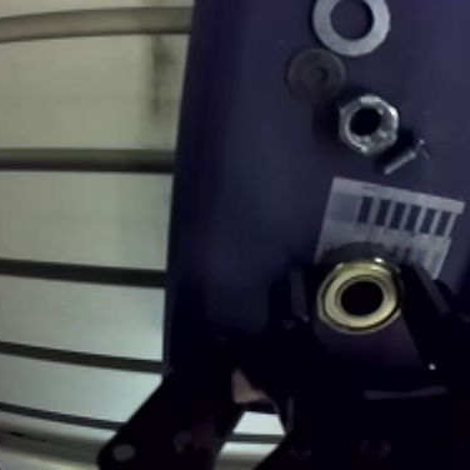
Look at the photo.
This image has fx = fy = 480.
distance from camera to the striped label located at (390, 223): 16.9 centimeters
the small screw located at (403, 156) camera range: 15.1 centimeters
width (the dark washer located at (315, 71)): 1.8 centimeters
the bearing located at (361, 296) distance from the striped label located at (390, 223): 3.0 centimeters
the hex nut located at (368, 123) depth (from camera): 14.5 centimeters
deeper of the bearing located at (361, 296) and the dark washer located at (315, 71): The bearing
